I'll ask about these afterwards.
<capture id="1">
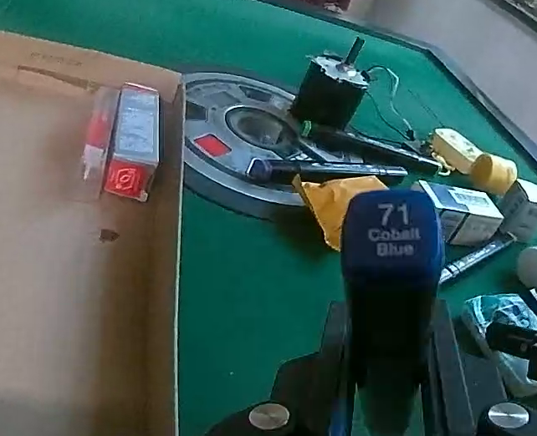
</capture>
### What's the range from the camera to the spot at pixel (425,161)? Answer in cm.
45.3

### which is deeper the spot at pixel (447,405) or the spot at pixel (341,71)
spot at pixel (341,71)

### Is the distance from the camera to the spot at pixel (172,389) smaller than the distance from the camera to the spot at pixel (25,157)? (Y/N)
Y

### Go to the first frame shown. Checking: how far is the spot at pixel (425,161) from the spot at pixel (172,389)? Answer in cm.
34.9

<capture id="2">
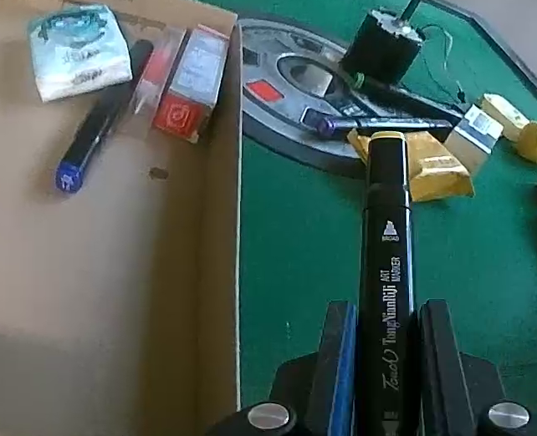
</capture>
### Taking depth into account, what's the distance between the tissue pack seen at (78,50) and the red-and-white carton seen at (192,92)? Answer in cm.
6.8

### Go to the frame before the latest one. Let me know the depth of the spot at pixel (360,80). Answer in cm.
43.6

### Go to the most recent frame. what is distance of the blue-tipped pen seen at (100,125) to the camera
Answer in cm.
23.7

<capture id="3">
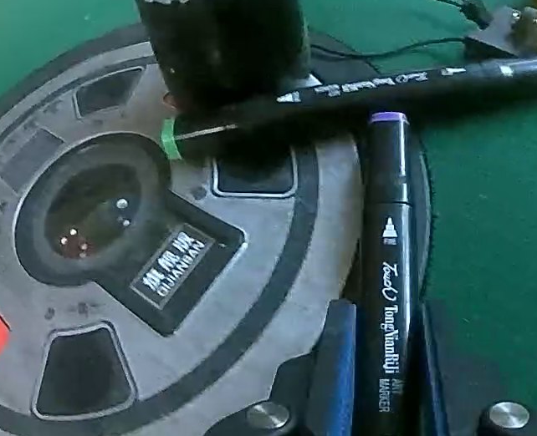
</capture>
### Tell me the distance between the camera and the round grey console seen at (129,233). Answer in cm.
16.1

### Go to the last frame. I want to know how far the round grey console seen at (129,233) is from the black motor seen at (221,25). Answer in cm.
7.1

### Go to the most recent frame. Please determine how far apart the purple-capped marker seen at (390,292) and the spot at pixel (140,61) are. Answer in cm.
16.0

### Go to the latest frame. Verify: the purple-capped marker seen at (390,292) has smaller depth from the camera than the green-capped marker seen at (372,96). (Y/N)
Y

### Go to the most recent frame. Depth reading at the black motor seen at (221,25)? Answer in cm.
15.0

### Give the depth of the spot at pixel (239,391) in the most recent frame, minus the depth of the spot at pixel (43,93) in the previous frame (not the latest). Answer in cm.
-11.5

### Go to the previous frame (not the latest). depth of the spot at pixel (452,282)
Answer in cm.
27.9

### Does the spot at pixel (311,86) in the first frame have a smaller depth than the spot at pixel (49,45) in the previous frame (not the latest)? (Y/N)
N

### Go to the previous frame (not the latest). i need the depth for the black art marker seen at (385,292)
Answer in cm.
11.3

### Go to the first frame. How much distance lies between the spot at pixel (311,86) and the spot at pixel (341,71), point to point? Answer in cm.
3.0

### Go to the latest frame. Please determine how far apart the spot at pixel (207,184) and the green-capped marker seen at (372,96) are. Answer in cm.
5.9

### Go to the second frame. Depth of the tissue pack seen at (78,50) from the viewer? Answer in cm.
25.2

